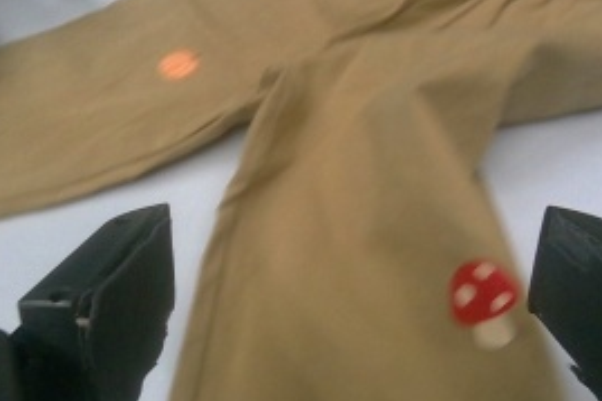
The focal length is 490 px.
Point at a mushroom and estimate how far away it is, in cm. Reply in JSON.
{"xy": [484, 292], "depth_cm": 15.4}
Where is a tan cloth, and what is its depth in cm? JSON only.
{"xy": [386, 45], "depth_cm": 26.1}
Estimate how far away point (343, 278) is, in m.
0.197
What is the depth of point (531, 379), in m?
0.162
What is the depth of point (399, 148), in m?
0.189
